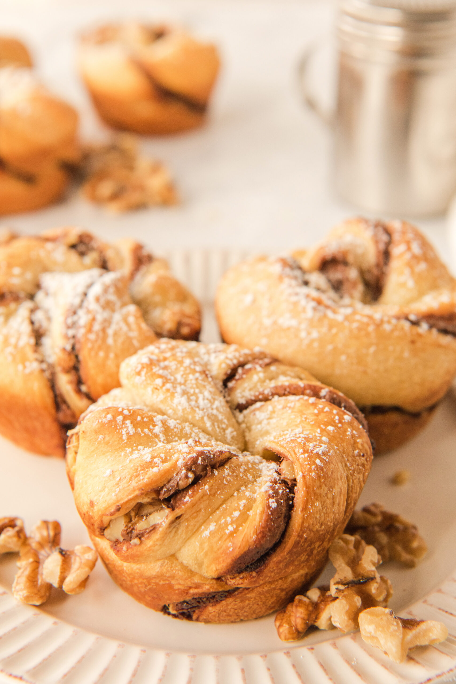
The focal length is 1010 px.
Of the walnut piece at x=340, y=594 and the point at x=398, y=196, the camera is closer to the walnut piece at x=340, y=594.
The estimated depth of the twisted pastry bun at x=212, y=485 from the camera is 0.274 metres.
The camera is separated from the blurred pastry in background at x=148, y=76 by 0.487 metres.
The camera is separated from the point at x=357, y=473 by 0.288 metres.
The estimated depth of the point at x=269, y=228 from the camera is 0.474 metres.
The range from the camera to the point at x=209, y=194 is 0.496 metres.
